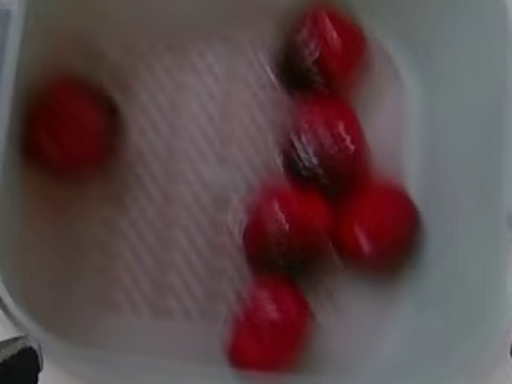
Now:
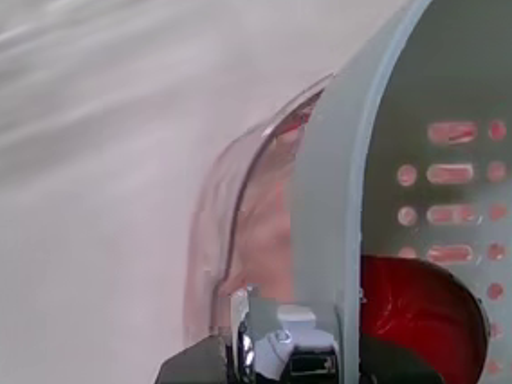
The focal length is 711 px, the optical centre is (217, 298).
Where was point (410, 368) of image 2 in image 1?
on the gripper
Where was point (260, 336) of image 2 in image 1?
moved
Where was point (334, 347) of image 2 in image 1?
moved
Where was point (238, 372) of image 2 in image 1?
on the gripper
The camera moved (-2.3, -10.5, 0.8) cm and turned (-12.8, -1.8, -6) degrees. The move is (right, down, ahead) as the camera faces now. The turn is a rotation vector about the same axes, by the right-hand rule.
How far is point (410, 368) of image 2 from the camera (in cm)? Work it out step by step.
Same point in image 1: it moves with the camera, so can't triangulate
Estimated depth ≈ 7.8 cm
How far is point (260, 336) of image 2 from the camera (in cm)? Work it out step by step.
Same point in image 1: it moved, so can't triangulate
Estimated depth ≈ 7.8 cm
